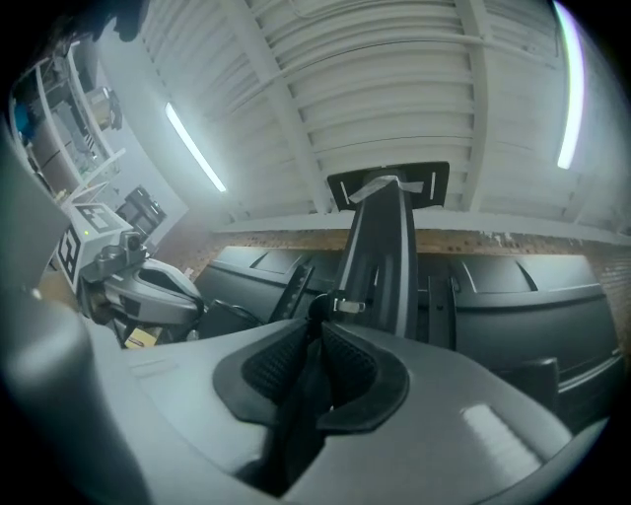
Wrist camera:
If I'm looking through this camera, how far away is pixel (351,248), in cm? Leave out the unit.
14.7
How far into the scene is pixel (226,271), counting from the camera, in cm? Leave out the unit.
41.1
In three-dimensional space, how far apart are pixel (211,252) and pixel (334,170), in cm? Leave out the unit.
187.2
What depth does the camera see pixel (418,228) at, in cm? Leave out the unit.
107.7
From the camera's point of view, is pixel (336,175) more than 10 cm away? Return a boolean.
True
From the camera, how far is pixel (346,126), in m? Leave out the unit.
1.035
